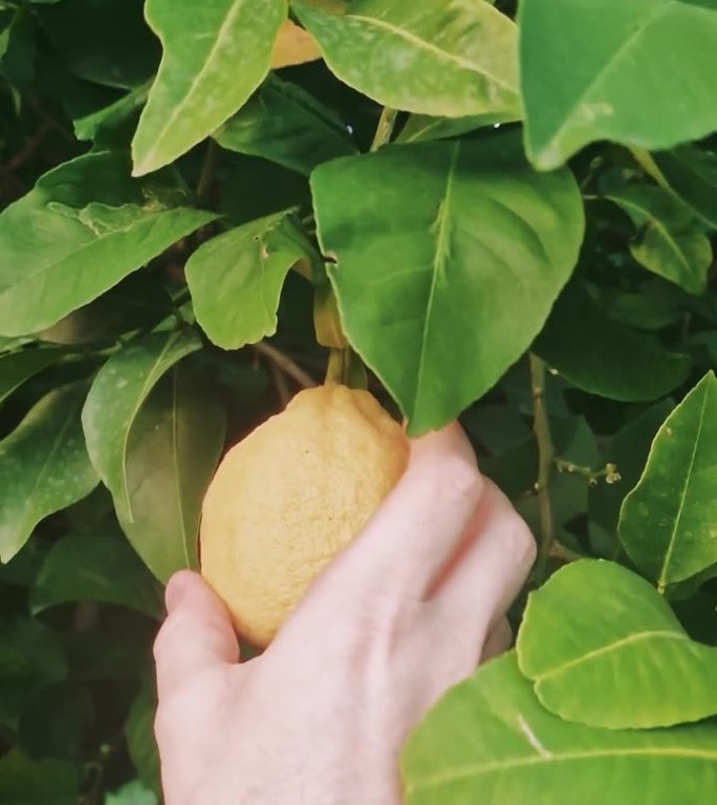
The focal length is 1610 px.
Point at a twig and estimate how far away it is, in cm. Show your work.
Position in the image: (543, 461)
Endpoints: (535, 354), (543, 577)
Apparent size = sqrt((543 - 535)**2 + (577 - 354)**2) = 223 px
Actual size ~ 8.4 cm
Distance = focal length * actual size / apparent size = 1610 * 8.4 / 223 = 60.6 cm
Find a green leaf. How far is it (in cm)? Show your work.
Position in the image: (446, 262)
Endpoints: (412, 432), (469, 143)
Apparent size = sqrt((469 - 412)**2 + (432 - 143)**2) = 295 px
Actual size ~ 8.3 cm
Distance = focal length * actual size / apparent size = 1610 * 8.3 / 295 = 45.3 cm
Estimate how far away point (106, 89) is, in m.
0.61
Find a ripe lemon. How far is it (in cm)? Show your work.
Position in the image: (295, 500)
Endpoints: (225, 603), (368, 393)
Apparent size = sqrt((368 - 225)**2 + (603 - 393)**2) = 254 px
Actual size ~ 8.1 cm
Distance = focal length * actual size / apparent size = 1610 * 8.1 / 254 = 51.3 cm
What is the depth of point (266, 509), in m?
0.50
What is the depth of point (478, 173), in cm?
47.8
